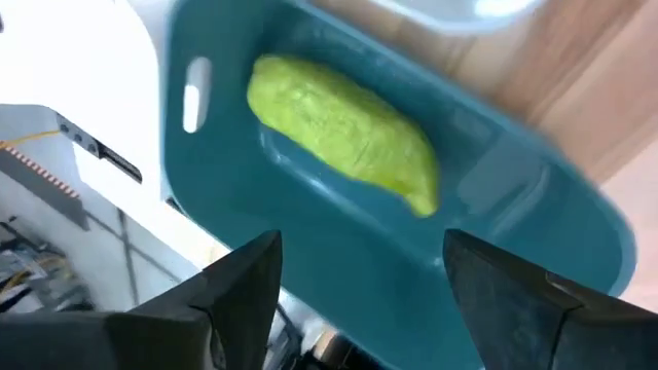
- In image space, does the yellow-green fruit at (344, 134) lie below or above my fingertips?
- above
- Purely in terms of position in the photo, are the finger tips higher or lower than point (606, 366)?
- higher
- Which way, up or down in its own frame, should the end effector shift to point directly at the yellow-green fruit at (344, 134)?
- up
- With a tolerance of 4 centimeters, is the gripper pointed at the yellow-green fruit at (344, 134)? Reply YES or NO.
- YES
